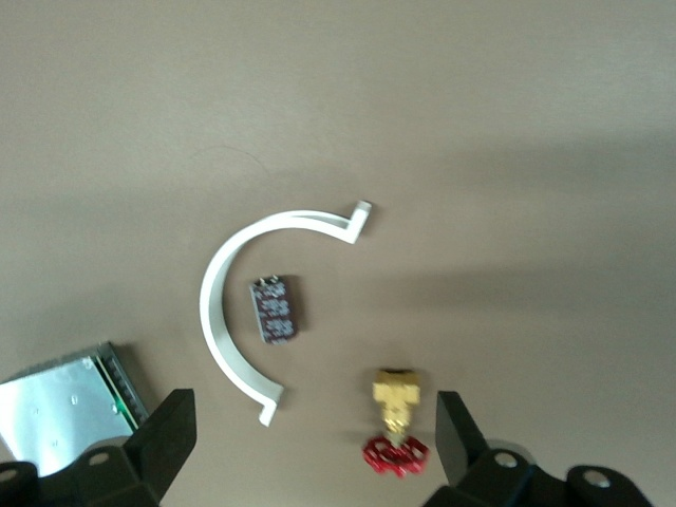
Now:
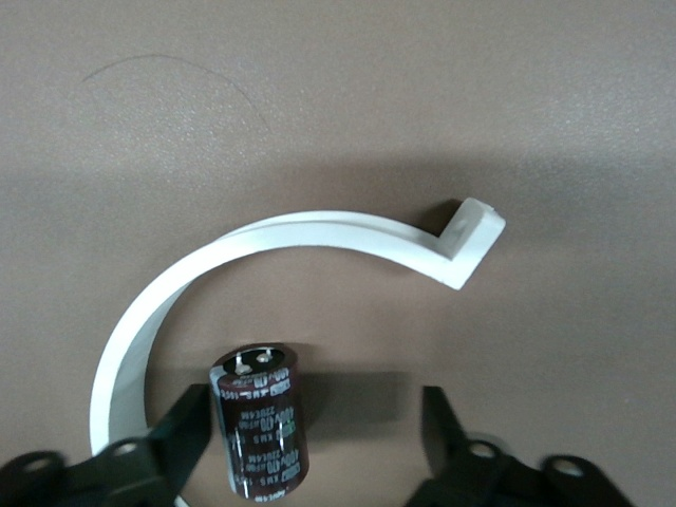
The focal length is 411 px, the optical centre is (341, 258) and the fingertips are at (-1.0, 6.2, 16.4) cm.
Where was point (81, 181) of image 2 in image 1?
[189, 203]
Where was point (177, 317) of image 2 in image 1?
[235, 264]
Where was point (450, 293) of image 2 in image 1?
[350, 245]
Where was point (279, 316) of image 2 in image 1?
[281, 261]
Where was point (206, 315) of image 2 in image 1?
[248, 262]
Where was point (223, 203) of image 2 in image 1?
[251, 210]
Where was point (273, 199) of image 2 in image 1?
[273, 206]
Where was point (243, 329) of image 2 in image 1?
[265, 268]
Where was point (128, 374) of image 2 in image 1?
[215, 291]
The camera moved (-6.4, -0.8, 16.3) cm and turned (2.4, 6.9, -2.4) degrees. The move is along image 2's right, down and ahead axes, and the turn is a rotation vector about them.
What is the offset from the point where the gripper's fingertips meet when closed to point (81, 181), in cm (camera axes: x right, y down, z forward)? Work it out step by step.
In image 1: (189, 203)
Lens distortion: small
Without the rotation = (189, 203) rotated by (-2.4, -6.9, 2.4) degrees = (133, 210)
Disparity in x = 133 - 81 = 52 px
Pixels from centre = 133 - 341 = -208 px
Depth = (focal length * move right - pixels from centre * move ahead) / disparity = (411 * (-6.4) - (-208) * 16.3) / 52 = (-2630.4 - (-3390.4)) / 52 = 760 / 52 = 14.6 cm
Right of the camera = (x - centre x) * depth / focal length = (81 - 341) * 14.6 / 411 = -9.2 cm
Down from the camera = (y - centre y) * depth / focal length = (181 - 258) * 14.6 / 411 = -2.7 cm
Offset = (right, down, depth) - fingertips = (-9.2, -2.7, 14.6) - (-1.0, 6.2, 16.4) = (-8.2, -8.9, -1.8) cm
Between the fingers? no
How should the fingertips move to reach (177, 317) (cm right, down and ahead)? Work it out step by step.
In image 1: (235, 264)
Lens distortion: small
Without the rotation = (235, 264) rotated by (-2.4, -6.9, 2.4) degrees = (180, 276)
Disparity in y = 276 - 317 = -41 px
Pixels from centre = 276 - 258 = 18 px
Depth = (focal length * move down - pixels from centre * move ahead) / disparity = (411 * (-0.8) - 18 * 16.3) / (-41) = (-328.8 - 293.4) / (-41) = -622.2 / (-41) = 15.2 cm
Right of the camera = (x - centre x) * depth / focal length = (177 - 341) * 15.2 / 411 = -6.1 cm
Down from the camera = (y - centre y) * depth / focal length = (317 - 258) * 15.2 / 411 = 2.2 cm
Offset = (right, down, depth) - fingertips = (-6.1, 2.2, 15.2) - (-1.0, 6.2, 16.4) = (-5.1, -4.0, -1.2) cm
Between the fingers? no
